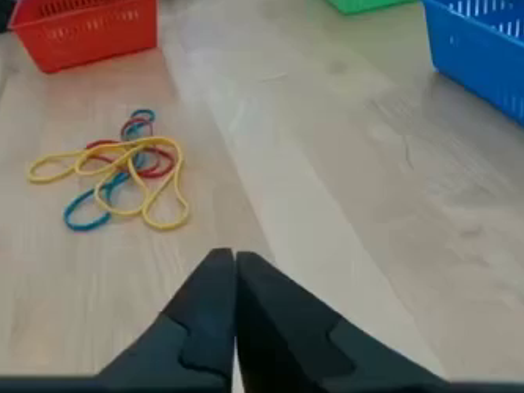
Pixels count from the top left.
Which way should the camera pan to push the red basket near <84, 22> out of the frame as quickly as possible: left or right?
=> right
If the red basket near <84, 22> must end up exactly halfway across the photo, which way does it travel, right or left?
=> right
